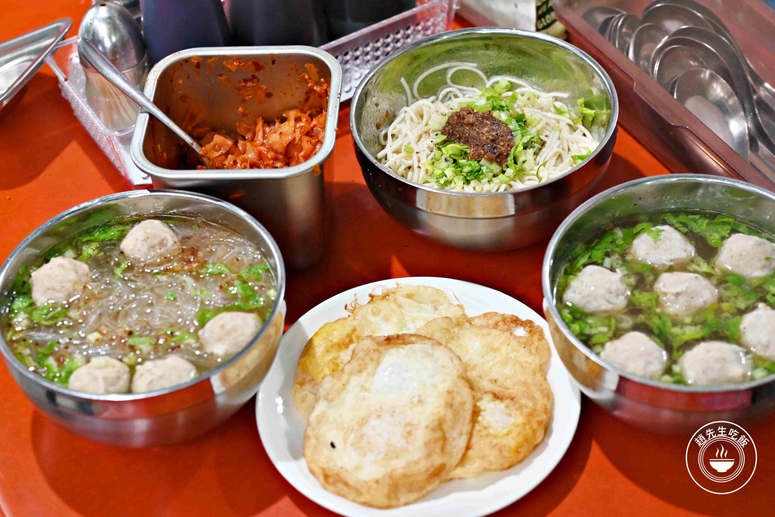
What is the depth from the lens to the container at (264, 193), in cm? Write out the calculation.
Opposite edges: (294, 46), (294, 270)
Real span across the view: about 14.6 cm
Span in the image = 270 - 46 = 224 px
Focal length: about 1610 px
Depth = focal length * real span / span in the image = 1610 * 14.6 / 224 = 104.9 cm
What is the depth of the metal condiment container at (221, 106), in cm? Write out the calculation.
Opposite edges: (292, 46), (292, 269)
Real span across the view: about 14.6 cm
Span in the image = 269 - 46 = 223 px
Depth = focal length * real span / span in the image = 1610 * 14.6 / 223 = 105.4 cm
